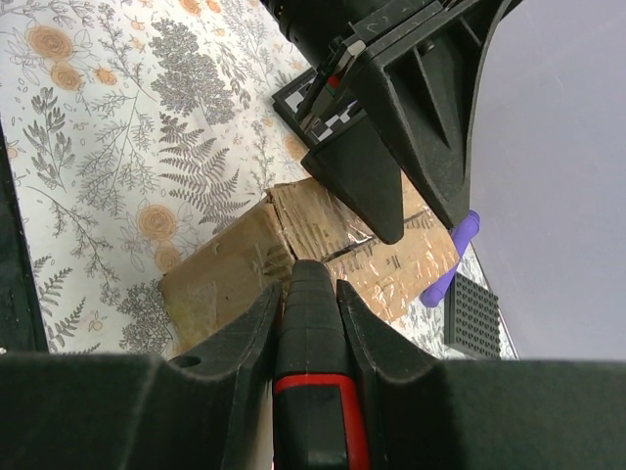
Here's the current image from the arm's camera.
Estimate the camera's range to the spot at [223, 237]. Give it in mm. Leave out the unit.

263

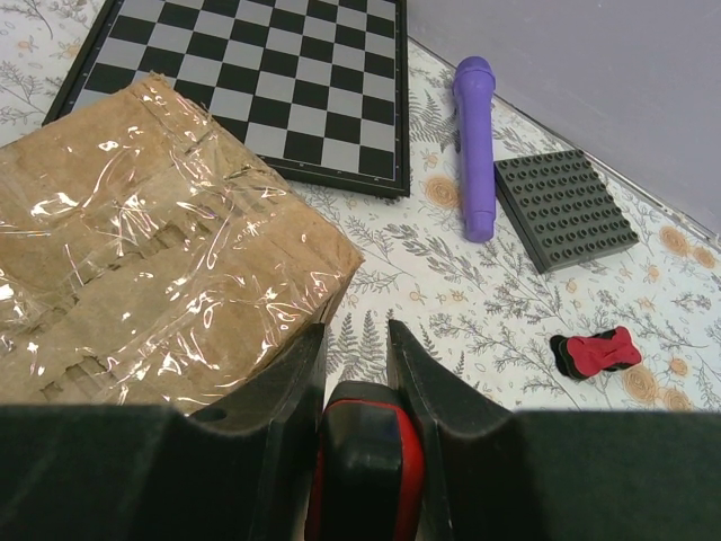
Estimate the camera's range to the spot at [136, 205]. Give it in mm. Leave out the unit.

134

